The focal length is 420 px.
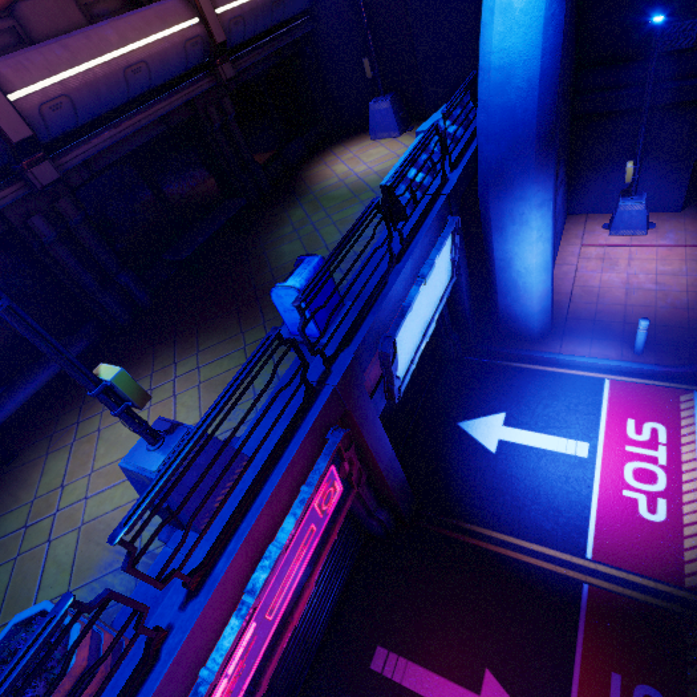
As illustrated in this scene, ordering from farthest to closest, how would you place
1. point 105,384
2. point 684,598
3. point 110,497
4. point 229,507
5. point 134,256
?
1. point 134,256
2. point 684,598
3. point 110,497
4. point 229,507
5. point 105,384

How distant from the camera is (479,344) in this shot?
11753 mm

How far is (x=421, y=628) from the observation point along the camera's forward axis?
25.4 feet

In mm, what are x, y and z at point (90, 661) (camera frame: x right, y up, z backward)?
(-2308, -2831, -4062)

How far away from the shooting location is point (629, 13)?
1058cm

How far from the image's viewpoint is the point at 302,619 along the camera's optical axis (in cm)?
755

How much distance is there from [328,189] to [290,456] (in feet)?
27.9

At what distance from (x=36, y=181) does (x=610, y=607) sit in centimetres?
1196

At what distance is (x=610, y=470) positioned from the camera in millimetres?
8484

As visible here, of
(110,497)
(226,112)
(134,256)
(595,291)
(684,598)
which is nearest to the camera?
(110,497)

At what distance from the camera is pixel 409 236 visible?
7883mm

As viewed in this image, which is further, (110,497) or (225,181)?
(225,181)

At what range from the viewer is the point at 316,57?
44.7 feet

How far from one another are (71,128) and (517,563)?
11.4m

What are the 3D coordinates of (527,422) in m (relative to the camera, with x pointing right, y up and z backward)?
(4.30, -1.76, -9.84)

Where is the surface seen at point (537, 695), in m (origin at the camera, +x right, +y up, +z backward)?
(3.01, -5.48, -6.58)

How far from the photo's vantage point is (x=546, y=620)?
7.18 metres

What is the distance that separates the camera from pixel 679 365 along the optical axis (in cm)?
936

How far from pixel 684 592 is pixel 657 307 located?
22.9 ft

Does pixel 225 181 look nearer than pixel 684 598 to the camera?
No

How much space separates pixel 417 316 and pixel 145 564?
5.37 meters

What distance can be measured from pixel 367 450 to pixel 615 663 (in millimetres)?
5146

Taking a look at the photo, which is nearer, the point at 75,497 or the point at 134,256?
the point at 75,497
